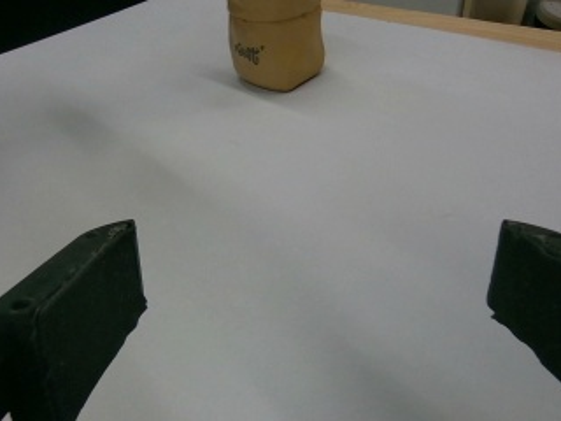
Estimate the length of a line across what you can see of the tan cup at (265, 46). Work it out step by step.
True span ≈ 7.8 cm
Edges: (230, 46), (323, 46)
Apparent span = 323 − 230 = 93 px
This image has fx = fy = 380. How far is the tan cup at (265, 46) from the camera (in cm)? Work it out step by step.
Depth = focal length × true span / apparent span = 380 × 7.8 / 93 = 31.9 cm
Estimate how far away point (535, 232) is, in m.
0.08
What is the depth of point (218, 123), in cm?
30.2
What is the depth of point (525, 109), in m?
0.26
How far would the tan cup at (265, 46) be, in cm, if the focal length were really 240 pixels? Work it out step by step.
Depth = focal length × true span / apparent span = 240 × 7.8 / 93 = 20.1 cm
